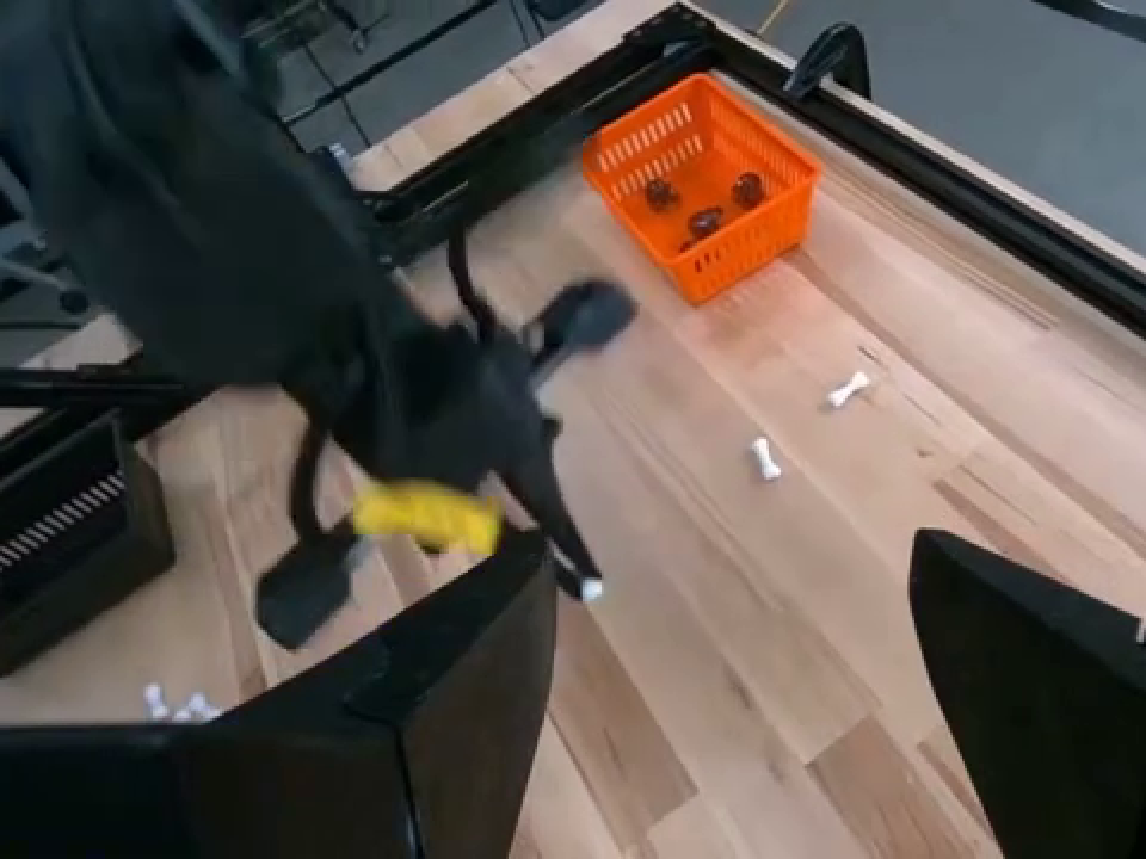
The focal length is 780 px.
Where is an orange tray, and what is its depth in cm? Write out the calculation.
Position in the image: (693, 139)
Edges: (638, 239), (770, 126)
Apparent size = √((770 − 638)² + (239 − 126)²) = 174 px
Physical size ≈ 11.8 cm
Distance = focal length × physical size ÷ apparent size = 780 × 11.8 ÷ 174 = 52.9 cm
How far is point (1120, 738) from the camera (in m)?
0.063
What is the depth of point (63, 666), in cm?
47.9
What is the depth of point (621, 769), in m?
0.359
